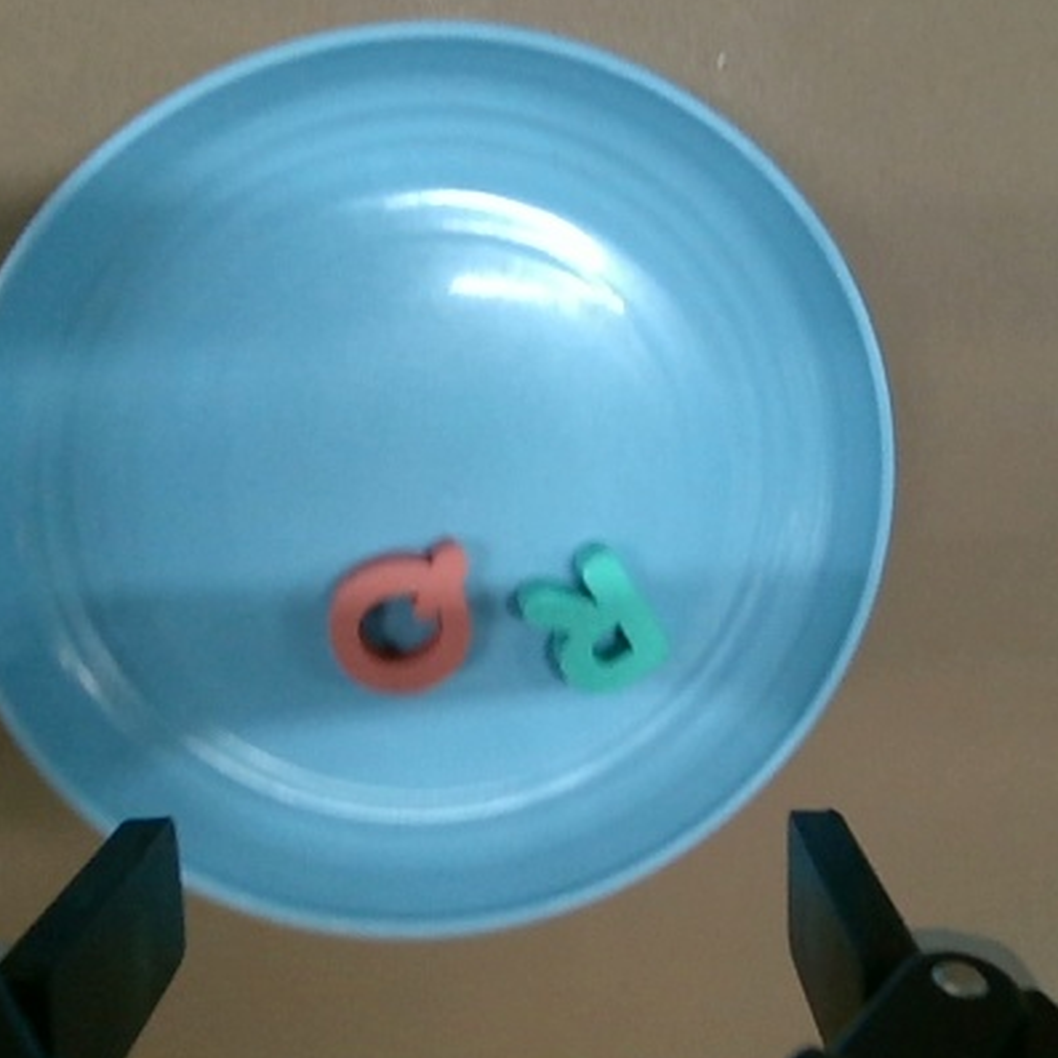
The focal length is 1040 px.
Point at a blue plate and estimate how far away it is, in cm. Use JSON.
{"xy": [177, 345], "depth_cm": 21.3}
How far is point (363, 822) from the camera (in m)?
0.240
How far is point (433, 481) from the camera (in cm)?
23.2
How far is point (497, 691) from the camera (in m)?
0.245
